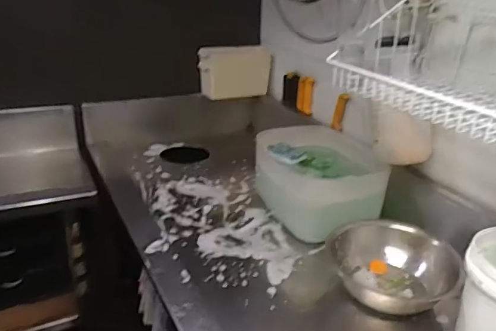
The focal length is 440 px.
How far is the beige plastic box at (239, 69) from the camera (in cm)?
174.3
